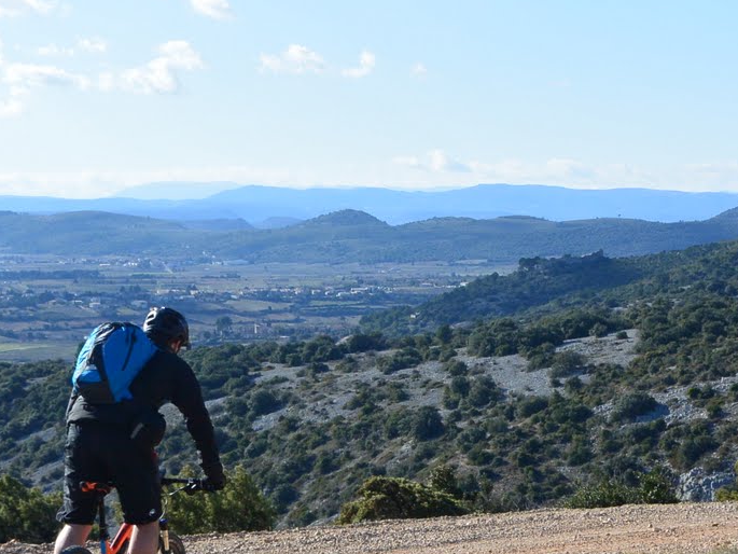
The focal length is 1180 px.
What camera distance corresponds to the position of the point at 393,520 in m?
15.5

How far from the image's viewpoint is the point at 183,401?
617cm

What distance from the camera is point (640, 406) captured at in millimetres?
32391

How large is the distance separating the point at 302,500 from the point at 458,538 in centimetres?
1851

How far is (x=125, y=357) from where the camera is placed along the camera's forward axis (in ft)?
20.2

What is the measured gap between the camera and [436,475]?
65.2ft

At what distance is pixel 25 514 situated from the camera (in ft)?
52.8

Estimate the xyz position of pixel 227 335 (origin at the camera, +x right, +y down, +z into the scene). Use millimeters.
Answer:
(-8842, 3844, 76395)

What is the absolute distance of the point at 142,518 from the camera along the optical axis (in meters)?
6.30

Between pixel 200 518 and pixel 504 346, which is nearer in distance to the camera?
pixel 200 518

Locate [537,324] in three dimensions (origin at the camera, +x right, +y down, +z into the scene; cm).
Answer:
(705, 201, 4896)

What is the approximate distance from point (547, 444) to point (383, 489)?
1446 cm

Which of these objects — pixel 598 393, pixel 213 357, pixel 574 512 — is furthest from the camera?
pixel 213 357

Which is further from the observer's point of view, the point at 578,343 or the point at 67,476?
the point at 578,343

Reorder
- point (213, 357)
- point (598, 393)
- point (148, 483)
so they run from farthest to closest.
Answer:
point (213, 357) > point (598, 393) > point (148, 483)

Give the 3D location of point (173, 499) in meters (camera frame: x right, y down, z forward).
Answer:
(-2.78, 3.21, 17.11)

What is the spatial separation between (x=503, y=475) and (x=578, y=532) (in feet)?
54.9

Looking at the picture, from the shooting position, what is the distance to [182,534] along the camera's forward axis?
15450 mm

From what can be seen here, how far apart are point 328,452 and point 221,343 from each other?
33499 mm

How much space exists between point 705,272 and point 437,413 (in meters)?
41.5

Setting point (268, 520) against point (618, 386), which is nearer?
point (268, 520)

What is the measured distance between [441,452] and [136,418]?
2676 cm

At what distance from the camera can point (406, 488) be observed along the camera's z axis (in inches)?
693
